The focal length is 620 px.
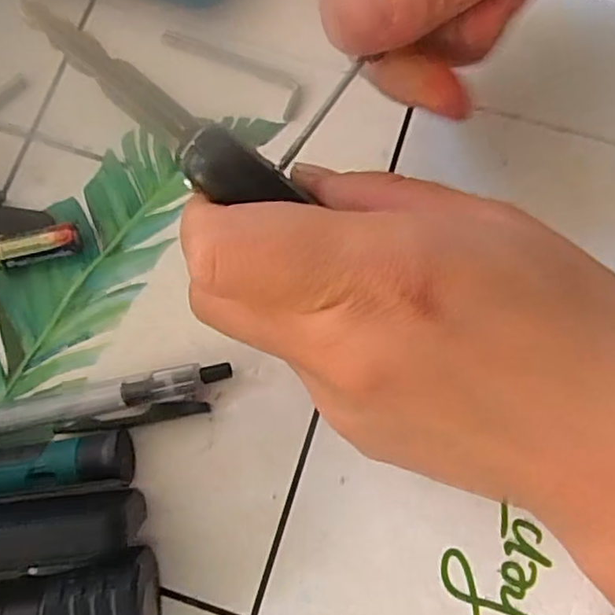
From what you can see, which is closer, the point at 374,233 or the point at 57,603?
the point at 374,233

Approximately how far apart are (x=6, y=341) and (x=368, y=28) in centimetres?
14.1

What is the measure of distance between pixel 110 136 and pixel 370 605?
0.558 feet

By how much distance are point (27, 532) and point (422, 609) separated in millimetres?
109

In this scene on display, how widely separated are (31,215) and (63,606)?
0.393 feet

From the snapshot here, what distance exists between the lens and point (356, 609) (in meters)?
0.17

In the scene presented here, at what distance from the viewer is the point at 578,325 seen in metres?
0.13

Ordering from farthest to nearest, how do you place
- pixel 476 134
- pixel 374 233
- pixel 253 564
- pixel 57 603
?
pixel 476 134, pixel 253 564, pixel 57 603, pixel 374 233

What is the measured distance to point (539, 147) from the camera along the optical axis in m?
0.21

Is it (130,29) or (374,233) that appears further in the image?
(130,29)

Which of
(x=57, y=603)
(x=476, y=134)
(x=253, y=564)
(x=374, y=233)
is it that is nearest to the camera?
(x=374, y=233)

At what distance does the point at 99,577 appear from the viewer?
149mm

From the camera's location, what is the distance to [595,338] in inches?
5.11

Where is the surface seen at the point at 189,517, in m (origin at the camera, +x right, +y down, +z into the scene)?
(-0.035, 0.062, 0.180)

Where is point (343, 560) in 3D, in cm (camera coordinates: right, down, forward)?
(1.0, 7.3, 17.8)

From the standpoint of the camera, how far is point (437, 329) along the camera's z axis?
4.96 inches

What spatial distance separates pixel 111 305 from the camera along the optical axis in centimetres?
19.4

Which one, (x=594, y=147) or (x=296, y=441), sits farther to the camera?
(x=594, y=147)

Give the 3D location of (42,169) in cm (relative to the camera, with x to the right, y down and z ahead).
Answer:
(-8.9, -4.6, 20.5)

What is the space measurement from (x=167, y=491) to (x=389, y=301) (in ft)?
0.32

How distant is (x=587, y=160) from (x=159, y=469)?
169mm

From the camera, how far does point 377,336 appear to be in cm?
12.7

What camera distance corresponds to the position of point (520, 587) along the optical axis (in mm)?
177
